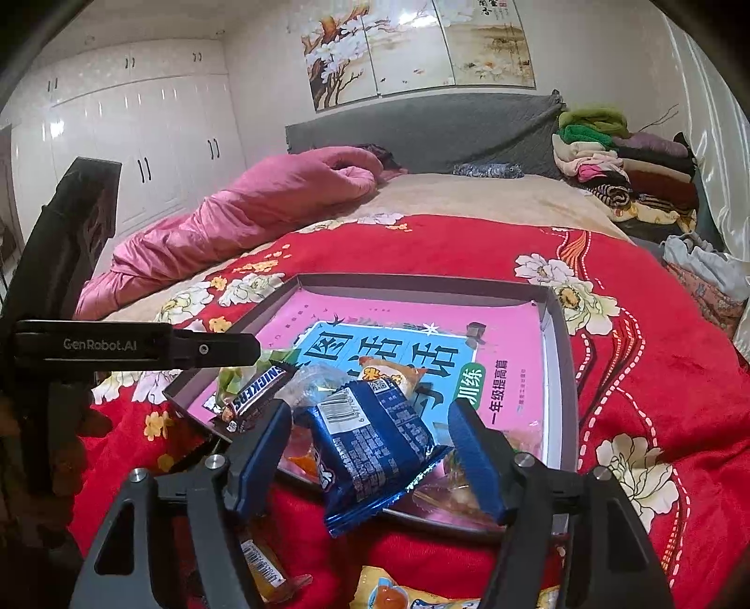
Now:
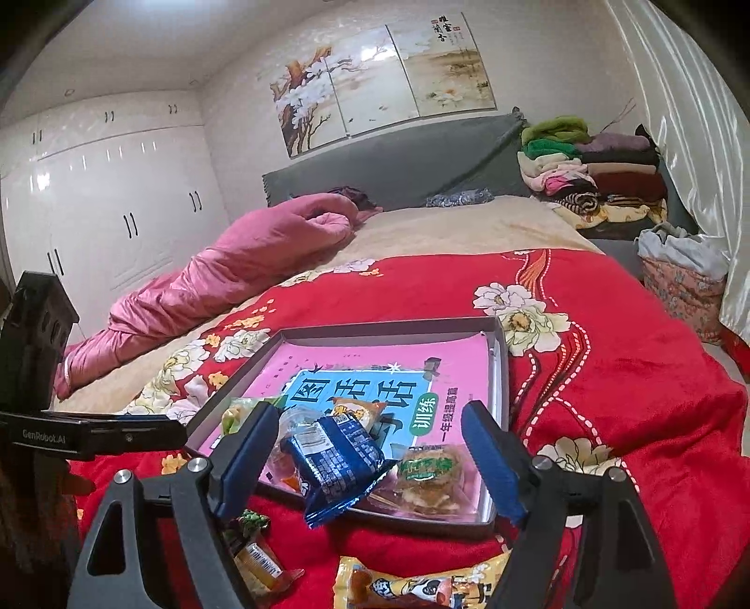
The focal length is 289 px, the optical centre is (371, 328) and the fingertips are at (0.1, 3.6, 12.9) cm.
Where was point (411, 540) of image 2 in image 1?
[460, 552]
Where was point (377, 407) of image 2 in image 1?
[417, 374]
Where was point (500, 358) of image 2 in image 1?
[554, 333]
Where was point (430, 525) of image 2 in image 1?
[485, 535]
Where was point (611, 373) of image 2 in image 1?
[666, 368]
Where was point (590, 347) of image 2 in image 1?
[643, 338]
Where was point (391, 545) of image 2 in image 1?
[432, 556]
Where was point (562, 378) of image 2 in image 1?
[622, 366]
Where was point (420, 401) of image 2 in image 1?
[463, 371]
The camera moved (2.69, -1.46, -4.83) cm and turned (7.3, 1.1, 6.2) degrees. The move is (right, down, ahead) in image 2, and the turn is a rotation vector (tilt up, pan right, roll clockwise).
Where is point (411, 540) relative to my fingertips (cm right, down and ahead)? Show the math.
Match in image 1: (460, 552)
Lens distortion: too large to triangulate
Depth by eye ~ 13.4 cm
Right of the camera ~ 2.3 cm
Down from the camera ~ 12.5 cm
From the fingertips = (right, down, depth) - fingertips = (2.3, 12.5, 13.4) - (0.1, 3.6, 12.9) = (2.2, 8.9, 0.5) cm
Between the fingers? no
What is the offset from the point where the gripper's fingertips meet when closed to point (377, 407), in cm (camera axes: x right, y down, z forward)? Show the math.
Match in image 1: (417, 374)
Lens distortion: small
With the camera's turn undone = (417, 374) rotated by (-7.3, -1.1, -6.2) degrees = (419, 407)
Disparity in x = 419 - 377 = 42 px
Pixels from centre = 419 - 371 = 48 px
Depth = (focal length * move right - pixels from centre * move ahead) / disparity = (289 * 2.69 - 48 * (-4.83)) / 42 = (777.41 - (-231.84)) / 42 = 1009.25 / 42 = 24.0 cm
Right of the camera ~ 0.5 cm
Down from the camera ~ 6.8 cm
From the fingertips = (right, down, depth) - fingertips = (0.5, 6.8, 24.0) - (0.1, 3.6, 12.9) = (0.4, 3.2, 11.1) cm
Between the fingers? no
